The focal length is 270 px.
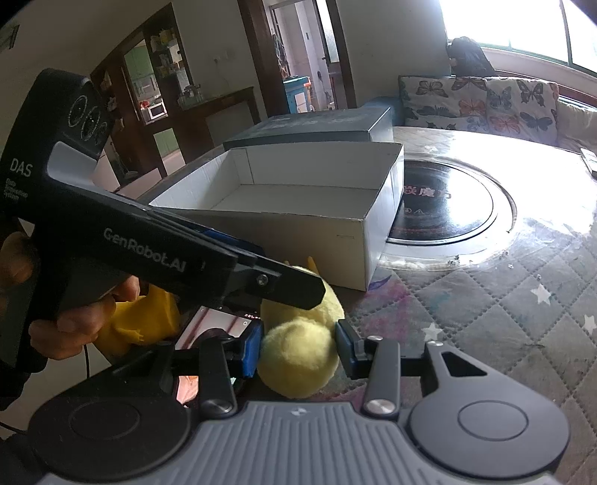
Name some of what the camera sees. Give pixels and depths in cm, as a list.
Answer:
- desk [485,298]: 18.3 cm
- box [298,186]: 40.0 cm

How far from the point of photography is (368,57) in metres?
1.649

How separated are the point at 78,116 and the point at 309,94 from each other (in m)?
3.998

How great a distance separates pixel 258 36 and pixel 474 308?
2.676m

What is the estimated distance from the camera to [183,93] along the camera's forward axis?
2198mm

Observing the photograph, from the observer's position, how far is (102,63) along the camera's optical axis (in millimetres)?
2590

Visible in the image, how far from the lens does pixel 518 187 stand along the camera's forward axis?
296 millimetres

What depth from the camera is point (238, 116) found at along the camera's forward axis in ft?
8.126

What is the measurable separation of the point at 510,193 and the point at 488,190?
35mm

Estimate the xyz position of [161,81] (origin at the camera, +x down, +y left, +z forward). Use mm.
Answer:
(-2134, 1646, 2576)

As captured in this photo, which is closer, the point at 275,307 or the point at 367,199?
the point at 275,307

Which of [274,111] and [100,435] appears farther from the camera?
[274,111]

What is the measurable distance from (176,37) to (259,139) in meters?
2.938

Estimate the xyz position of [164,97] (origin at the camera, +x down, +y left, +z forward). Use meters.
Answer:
(-1.955, 1.628, 2.705)

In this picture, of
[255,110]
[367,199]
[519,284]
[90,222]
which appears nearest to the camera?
[90,222]

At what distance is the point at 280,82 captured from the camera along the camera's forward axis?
230.8 centimetres

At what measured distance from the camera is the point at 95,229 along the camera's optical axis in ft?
0.239

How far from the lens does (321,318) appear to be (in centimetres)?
13.6
